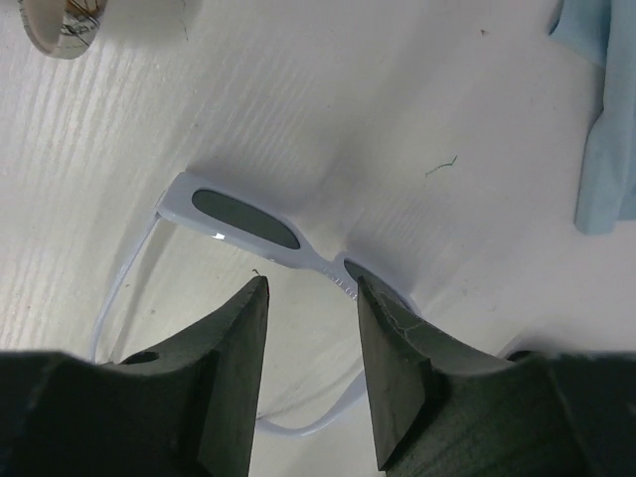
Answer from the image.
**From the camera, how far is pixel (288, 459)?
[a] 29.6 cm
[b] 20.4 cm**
[a] 29.6 cm

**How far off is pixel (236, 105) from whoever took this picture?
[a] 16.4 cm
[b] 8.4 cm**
[a] 16.4 cm

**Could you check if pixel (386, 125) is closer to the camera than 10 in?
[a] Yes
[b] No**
[a] Yes

